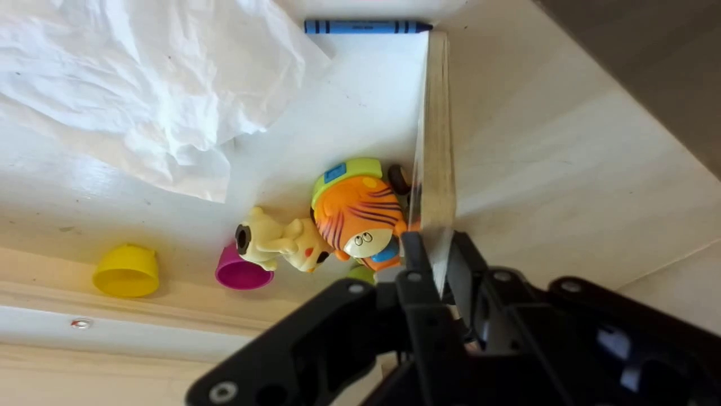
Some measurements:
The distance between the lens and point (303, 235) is 39 cm.
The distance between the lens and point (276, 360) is 9 cm.
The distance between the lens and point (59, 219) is 38 cm.
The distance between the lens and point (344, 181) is 36 cm.
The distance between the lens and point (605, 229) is 53 cm.
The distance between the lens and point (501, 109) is 34 cm.
